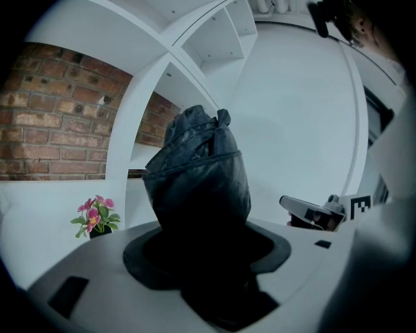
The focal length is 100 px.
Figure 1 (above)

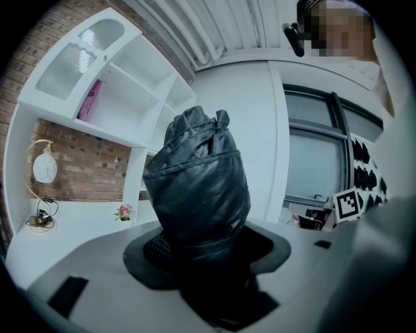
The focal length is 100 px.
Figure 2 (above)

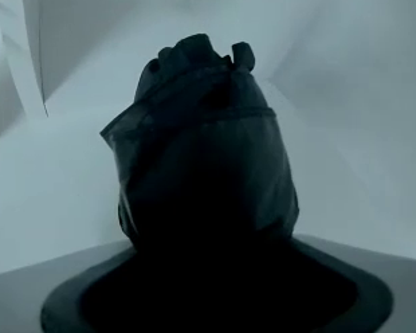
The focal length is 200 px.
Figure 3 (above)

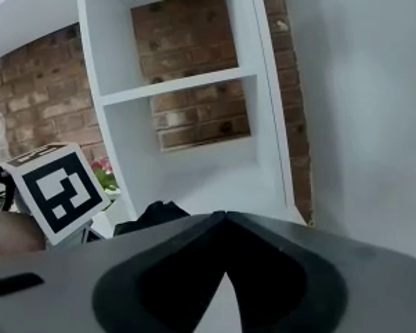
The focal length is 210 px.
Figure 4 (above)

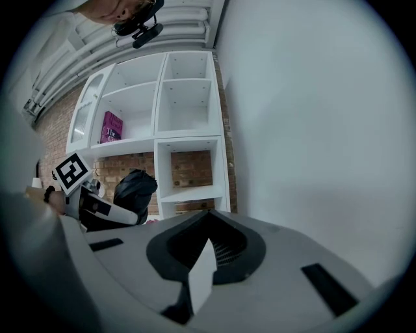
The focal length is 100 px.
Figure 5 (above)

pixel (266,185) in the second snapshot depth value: 26.5 in
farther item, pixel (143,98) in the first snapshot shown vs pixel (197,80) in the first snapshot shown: pixel (197,80) in the first snapshot shown
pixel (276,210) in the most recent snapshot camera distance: 13.8 in
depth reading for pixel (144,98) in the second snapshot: 20.5 in
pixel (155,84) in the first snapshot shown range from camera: 5.8 in
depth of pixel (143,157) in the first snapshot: 10.4 in
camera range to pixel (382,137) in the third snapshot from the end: 12.9 in
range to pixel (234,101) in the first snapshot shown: 21.9 in
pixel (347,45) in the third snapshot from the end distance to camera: 12.1 in
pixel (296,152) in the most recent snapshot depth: 10.5 in
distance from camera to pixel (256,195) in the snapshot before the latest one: 17.7 in
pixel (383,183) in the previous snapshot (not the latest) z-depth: 13.4 in
